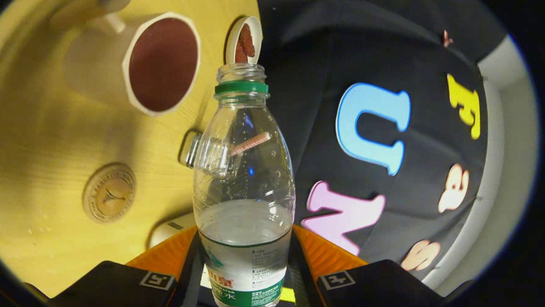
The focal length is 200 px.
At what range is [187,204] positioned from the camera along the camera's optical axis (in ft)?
1.435

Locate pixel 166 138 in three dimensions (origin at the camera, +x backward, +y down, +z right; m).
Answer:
(-0.320, -0.030, -0.188)

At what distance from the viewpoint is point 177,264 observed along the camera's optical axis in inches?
3.28

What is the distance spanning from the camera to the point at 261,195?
0.101 m

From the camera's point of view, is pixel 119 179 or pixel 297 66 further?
pixel 297 66

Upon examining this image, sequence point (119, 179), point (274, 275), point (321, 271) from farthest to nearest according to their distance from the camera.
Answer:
point (119, 179) > point (274, 275) > point (321, 271)

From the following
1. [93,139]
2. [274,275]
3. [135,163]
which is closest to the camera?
[274,275]

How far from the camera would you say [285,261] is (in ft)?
0.387

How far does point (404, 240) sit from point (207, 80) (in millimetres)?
932

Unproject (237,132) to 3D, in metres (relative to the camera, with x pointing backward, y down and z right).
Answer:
(-0.100, -0.012, -0.017)

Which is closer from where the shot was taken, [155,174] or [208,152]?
[208,152]

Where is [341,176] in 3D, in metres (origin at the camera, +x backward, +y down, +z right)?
(-0.623, 0.085, 0.224)

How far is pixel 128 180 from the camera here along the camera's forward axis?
24.2cm

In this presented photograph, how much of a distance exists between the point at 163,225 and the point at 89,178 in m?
0.182

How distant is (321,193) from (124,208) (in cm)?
54.2

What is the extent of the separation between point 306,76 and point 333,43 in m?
0.233

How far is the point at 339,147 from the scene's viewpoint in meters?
0.631

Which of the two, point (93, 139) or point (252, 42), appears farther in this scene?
point (252, 42)

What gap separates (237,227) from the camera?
98 mm

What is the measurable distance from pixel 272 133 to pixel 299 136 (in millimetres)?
543

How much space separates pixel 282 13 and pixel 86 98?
0.866m

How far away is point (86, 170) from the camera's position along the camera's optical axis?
16.2 cm

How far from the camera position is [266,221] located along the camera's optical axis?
0.101 meters
